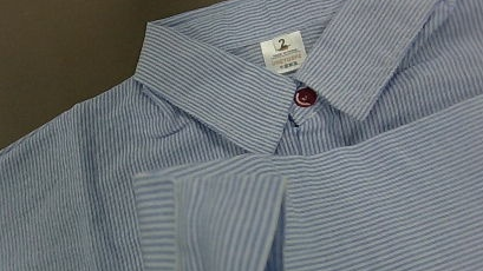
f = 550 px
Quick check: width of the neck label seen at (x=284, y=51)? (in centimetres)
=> about 2.7 cm
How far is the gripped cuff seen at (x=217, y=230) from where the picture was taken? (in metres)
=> about 0.180 m
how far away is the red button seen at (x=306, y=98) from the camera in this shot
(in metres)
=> about 0.328 m
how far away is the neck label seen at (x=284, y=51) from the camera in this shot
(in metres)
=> about 0.343 m
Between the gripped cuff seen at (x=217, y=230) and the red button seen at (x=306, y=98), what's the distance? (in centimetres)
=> about 17.3 cm
